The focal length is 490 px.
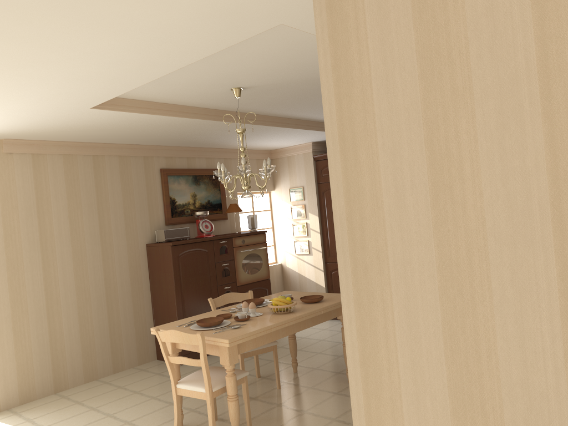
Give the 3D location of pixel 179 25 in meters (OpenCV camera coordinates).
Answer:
(-0.50, -0.90, 2.35)

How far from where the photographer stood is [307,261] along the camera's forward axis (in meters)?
7.07

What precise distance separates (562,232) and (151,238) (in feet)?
16.6

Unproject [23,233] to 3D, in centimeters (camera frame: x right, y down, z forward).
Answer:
(-250, 19, 472)

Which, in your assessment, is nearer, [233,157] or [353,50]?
[353,50]

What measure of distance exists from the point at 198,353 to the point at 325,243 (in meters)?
2.33

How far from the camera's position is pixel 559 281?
1.24 metres

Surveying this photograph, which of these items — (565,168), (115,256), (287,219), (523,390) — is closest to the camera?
(565,168)

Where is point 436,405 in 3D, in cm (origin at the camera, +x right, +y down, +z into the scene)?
(46, 58, 149)

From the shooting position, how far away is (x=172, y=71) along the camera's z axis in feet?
10.0

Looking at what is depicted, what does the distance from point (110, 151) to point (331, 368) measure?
3303 mm

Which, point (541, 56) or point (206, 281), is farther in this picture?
point (206, 281)

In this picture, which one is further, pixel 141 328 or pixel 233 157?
pixel 233 157

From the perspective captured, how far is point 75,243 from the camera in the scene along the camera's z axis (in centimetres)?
509

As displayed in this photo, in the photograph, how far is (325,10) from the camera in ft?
5.46

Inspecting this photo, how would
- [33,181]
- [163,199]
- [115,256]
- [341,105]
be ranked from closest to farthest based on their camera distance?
[341,105] < [33,181] < [115,256] < [163,199]

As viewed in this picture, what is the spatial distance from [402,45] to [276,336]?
2658mm

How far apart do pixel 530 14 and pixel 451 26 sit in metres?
0.21

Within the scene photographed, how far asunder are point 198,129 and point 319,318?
7.63 ft

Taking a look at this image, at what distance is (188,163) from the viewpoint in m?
6.24

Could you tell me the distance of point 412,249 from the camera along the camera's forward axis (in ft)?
4.94

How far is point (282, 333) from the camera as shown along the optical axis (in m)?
3.73

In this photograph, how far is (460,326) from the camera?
142 cm
